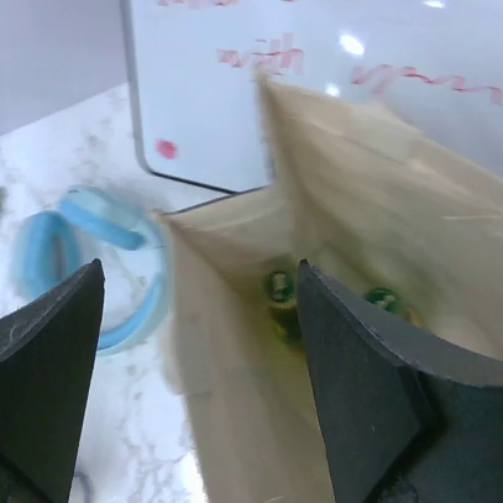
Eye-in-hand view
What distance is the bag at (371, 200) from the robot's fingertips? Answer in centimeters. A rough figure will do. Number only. 23
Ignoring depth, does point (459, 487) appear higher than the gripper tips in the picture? no
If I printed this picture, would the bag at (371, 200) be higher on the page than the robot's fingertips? yes
